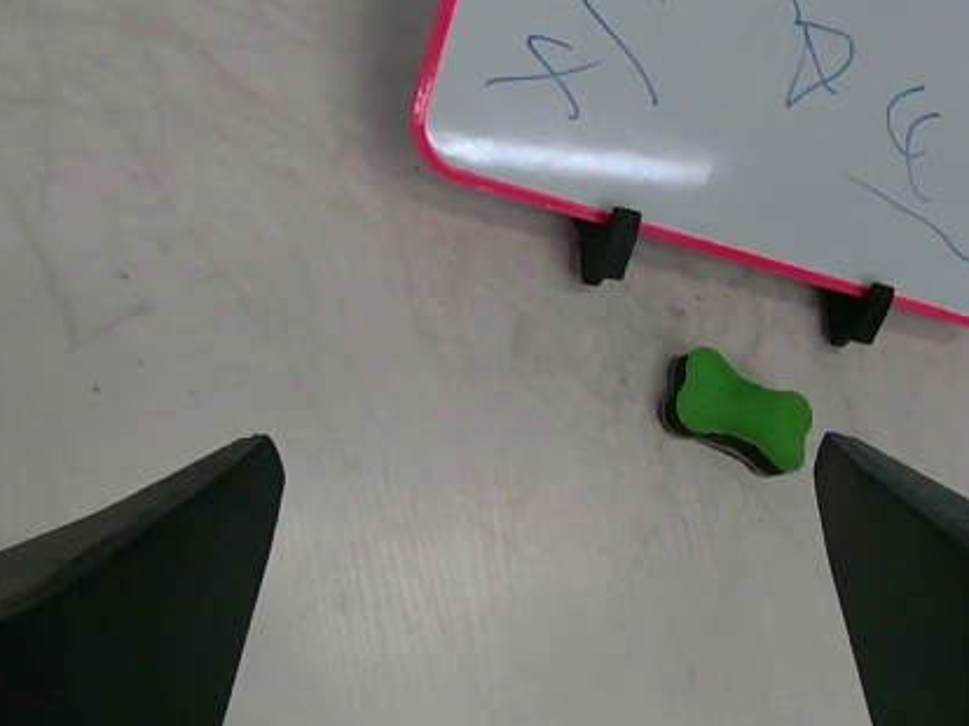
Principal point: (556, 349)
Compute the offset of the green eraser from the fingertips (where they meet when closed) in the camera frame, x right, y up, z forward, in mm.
(73, -8, 263)
